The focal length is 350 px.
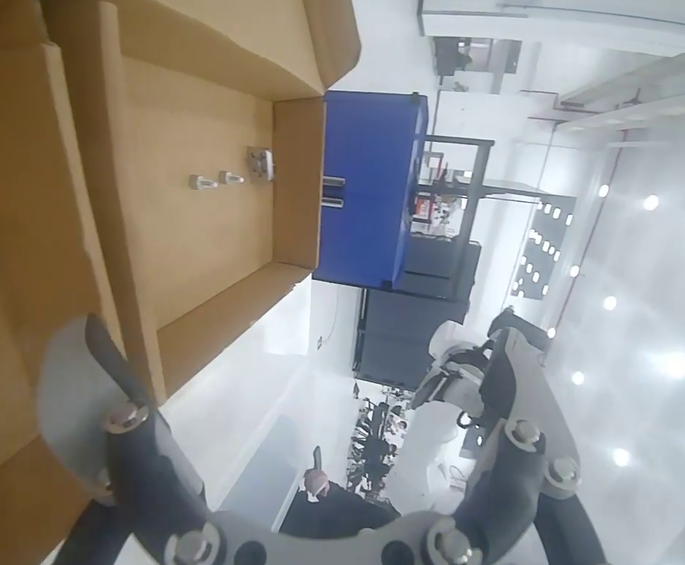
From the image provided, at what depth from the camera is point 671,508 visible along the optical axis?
466.6 centimetres

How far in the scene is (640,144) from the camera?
646.2 cm

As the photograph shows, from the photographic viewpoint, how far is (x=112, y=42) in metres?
0.15

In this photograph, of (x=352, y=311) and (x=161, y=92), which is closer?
(x=161, y=92)

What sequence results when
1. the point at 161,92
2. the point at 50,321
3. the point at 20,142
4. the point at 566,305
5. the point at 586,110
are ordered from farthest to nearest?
the point at 566,305 → the point at 586,110 → the point at 161,92 → the point at 50,321 → the point at 20,142

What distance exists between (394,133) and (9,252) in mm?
1140

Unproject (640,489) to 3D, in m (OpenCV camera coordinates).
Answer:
(4.937, 3.381, 5.279)

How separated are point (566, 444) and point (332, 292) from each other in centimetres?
383.4

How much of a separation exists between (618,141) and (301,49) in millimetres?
8796

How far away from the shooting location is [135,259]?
0.577ft

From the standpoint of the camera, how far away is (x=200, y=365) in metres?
0.25

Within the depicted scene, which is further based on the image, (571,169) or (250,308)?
(571,169)

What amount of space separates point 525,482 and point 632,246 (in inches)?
332.45

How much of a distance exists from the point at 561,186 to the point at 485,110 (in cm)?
215.9

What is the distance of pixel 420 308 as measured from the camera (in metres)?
4.88

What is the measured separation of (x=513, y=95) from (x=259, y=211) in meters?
8.12

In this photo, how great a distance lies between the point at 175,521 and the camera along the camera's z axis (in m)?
0.06

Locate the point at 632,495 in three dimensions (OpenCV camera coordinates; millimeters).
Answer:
(4897, 3557, 5377)

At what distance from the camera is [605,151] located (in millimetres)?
6901

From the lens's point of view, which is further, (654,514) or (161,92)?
(654,514)

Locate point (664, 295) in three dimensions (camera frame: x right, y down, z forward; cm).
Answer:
(538.4, 20.4, 570.7)

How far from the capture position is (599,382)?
21.894 feet

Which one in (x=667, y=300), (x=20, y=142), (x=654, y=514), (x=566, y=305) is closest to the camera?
(x=20, y=142)
